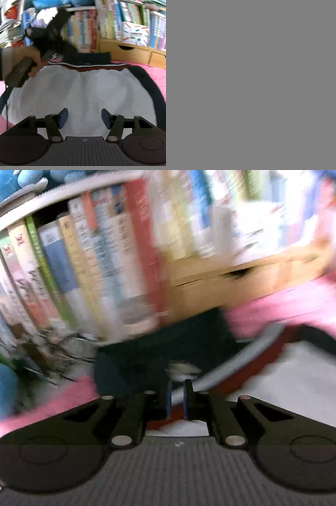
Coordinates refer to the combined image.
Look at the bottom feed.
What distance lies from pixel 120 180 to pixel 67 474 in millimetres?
277

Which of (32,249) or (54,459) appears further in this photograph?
(32,249)

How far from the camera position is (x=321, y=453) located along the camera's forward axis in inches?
1.68

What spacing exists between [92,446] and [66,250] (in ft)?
0.781

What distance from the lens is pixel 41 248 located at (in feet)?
0.623

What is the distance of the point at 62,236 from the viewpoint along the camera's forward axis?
0.197 metres

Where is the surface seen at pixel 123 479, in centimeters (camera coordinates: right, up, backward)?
(-1.4, -4.1, -4.6)

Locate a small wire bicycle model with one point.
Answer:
(63, 351)

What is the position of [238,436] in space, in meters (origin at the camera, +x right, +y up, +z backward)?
(0.025, -0.036, -0.062)

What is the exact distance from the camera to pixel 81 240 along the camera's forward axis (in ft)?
0.694

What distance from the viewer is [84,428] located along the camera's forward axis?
67 mm

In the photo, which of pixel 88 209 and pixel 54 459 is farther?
pixel 88 209

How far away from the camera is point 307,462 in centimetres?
4.1

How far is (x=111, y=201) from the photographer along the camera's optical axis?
0.199 meters

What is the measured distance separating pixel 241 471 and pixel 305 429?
0.110ft

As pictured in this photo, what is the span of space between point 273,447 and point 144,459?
0.043 metres

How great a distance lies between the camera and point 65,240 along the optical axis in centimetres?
20.2

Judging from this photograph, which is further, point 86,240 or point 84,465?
point 86,240
